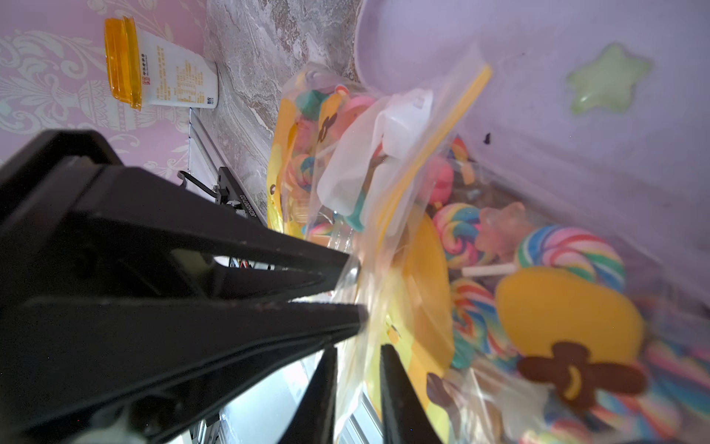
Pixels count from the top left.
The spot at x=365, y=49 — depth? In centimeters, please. 15.6 cm.
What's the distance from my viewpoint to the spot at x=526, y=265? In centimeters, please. 7.8 cm.
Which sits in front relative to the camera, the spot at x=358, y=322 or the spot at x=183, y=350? The spot at x=183, y=350.
